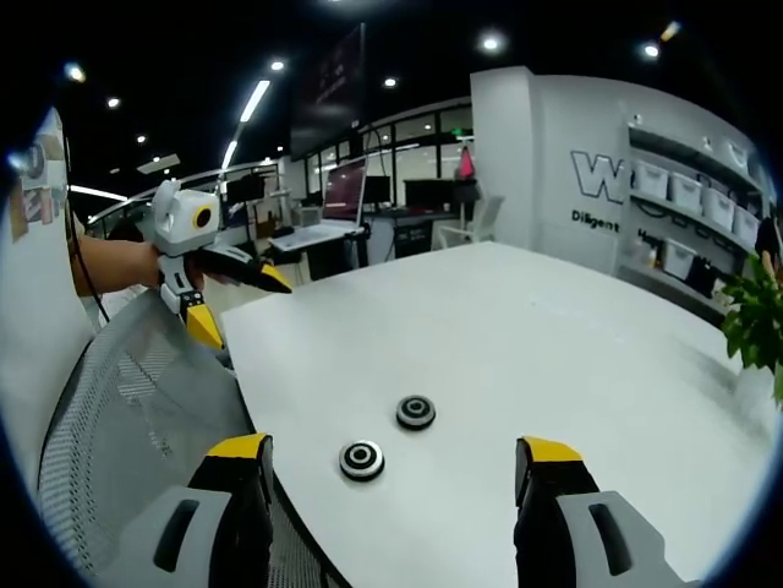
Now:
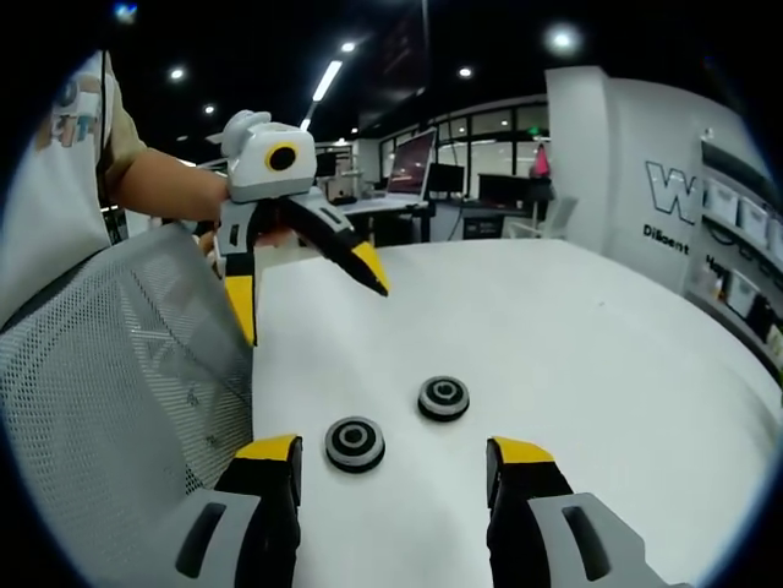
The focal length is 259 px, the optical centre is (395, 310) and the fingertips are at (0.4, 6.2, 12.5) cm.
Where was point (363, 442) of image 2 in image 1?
[368, 458]
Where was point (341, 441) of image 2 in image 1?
[352, 459]
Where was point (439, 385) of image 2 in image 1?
[411, 403]
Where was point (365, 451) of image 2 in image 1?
[370, 464]
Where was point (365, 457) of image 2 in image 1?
[371, 468]
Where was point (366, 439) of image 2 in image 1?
[370, 455]
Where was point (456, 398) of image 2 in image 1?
[425, 411]
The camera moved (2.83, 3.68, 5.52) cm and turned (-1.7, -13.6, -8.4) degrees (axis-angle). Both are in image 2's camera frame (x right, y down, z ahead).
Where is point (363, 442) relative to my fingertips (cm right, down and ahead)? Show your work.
In image 1: (368, 458)
Lens distortion: too large to triangulate
Estimated depth ≈ 16.0 cm
Right of the camera ≈ -2.1 cm
Down from the camera ≈ 9.1 cm
Offset = (right, down, depth) - fingertips = (-2.1, 9.1, 16.0) - (0.4, 6.2, 12.5) = (-2.5, 2.9, 3.5) cm
Between the fingers? no
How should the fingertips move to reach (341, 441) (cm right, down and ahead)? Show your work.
In image 1: (352, 459)
Lens distortion: too large to triangulate
Estimated depth ≈ 16.0 cm
Right of the camera ≈ -3.7 cm
Down from the camera ≈ 9.1 cm
Offset = (right, down, depth) - fingertips = (-3.7, 9.1, 16.0) - (0.4, 6.2, 12.5) = (-4.1, 2.9, 3.5) cm
Between the fingers? no
